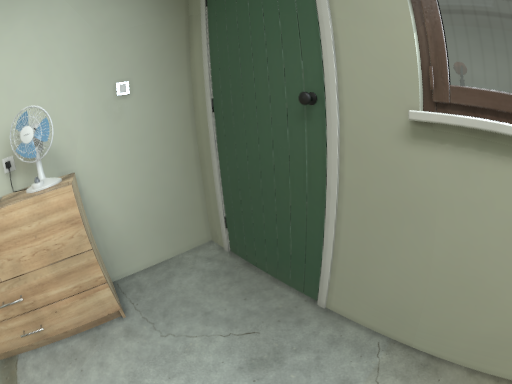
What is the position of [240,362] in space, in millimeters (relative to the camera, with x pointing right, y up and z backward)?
(-68, -744, -813)

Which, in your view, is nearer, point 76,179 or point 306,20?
point 306,20

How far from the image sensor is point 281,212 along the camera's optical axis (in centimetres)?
115.8

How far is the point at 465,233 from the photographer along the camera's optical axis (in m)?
0.52

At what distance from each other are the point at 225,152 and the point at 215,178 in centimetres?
22.2

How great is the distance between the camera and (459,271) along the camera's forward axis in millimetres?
545

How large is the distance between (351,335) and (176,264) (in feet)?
4.07

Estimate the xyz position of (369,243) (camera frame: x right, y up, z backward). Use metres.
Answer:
(0.449, -0.204, -0.820)

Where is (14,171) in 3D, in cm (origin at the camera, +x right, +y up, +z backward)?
(-136.8, 11.6, -78.3)

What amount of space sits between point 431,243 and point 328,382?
0.67 meters

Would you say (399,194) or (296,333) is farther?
(296,333)

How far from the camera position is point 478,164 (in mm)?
451

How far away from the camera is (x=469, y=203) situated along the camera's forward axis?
496mm

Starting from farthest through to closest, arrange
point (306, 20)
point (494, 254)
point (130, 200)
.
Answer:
1. point (130, 200)
2. point (306, 20)
3. point (494, 254)

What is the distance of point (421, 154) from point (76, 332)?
70.87 inches

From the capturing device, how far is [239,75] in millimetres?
1104

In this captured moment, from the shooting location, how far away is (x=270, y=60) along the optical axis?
0.93 meters

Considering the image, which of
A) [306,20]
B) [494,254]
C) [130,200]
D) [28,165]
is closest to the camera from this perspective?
[494,254]

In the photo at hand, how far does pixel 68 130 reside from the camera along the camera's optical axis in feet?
3.24

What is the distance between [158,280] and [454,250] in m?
1.61

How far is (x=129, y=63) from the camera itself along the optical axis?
1.14 meters

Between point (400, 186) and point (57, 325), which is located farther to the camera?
point (57, 325)

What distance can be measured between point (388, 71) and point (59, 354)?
193.5cm
